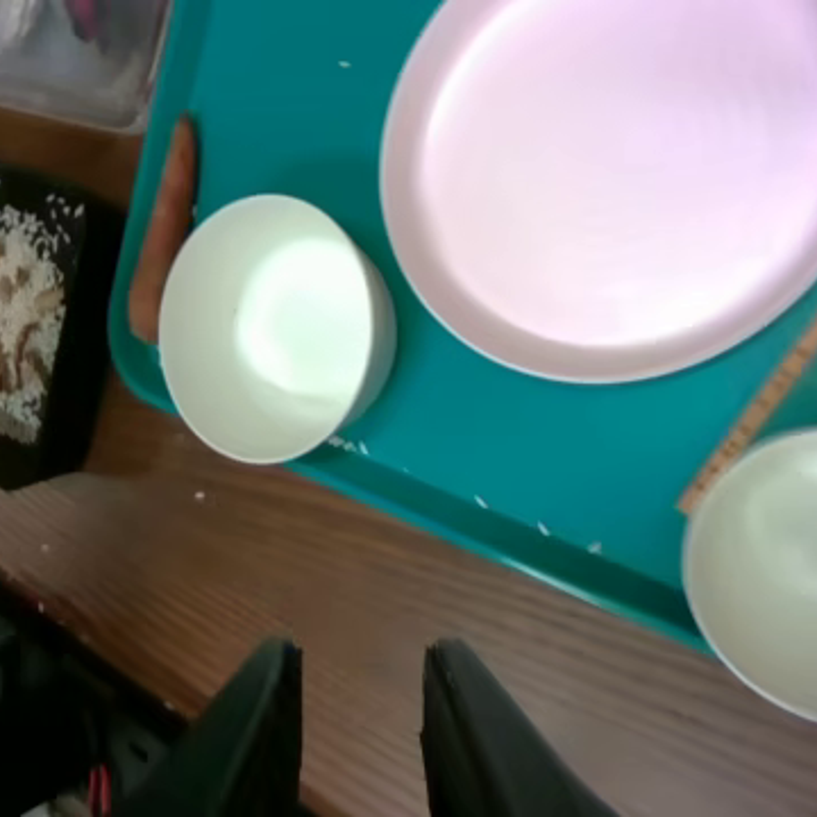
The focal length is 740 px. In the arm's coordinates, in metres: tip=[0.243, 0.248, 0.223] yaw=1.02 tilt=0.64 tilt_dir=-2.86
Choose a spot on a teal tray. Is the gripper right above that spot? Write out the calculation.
Teal tray: pixel (538, 468)
Where the gripper would land: (638, 487)
Offset right in the image ~ -0.041 m
Offset up in the image ~ 0.005 m
Image right, in the arm's axes = (cos(yaw), sin(yaw)) = (cos(1.02), sin(1.02)) = (0.523, 0.852)
Image up, in the arm's axes = (-sin(yaw), cos(yaw)) = (-0.852, 0.523)
Move = offset right * image right + offset up * image up = -0.041 * (0.523, 0.852) + 0.005 * (-0.852, 0.523) = (-0.026, -0.032) m
New position = tip + move = (0.243, 0.248) + (-0.026, -0.032) = (0.217, 0.216) m
Length of the move = sqrt((-0.026)**2 + (-0.032)**2) = 0.041 m
Lined up (within 0.02 m)? 0.041 >= 0.02, so no
